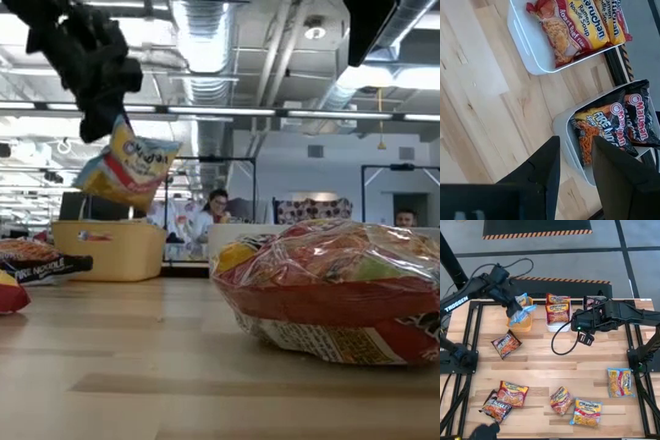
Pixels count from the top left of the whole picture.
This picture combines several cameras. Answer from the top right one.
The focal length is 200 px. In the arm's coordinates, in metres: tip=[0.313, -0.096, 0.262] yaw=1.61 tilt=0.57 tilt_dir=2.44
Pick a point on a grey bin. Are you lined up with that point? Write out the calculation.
Grey bin: pixel (567, 137)
Where the gripper would land: (504, 127)
Error right in the picture ~ 0.092 m
Error up in the picture ~ -0.015 m
Picture right, in the arm's axes = (cos(yaw), sin(yaw)) = (cos(1.61), sin(1.61)) = (-0.039, 0.999)
Picture up, in the arm's axes = (-sin(yaw), cos(yaw)) = (-0.999, -0.039)
Move = error right * picture right + error up * picture up = 0.092 * (-0.039, 0.999) + (-0.015) * (-0.999, -0.039) = (0.011, 0.092) m
Target = tip + move = (0.313, -0.096) + (0.011, 0.092) = (0.324, -0.004) m
Length of the move = sqrt(0.011**2 + 0.092**2) = 0.093 m
Lined up (within 0.02 m)? 0.093 >= 0.02, so no
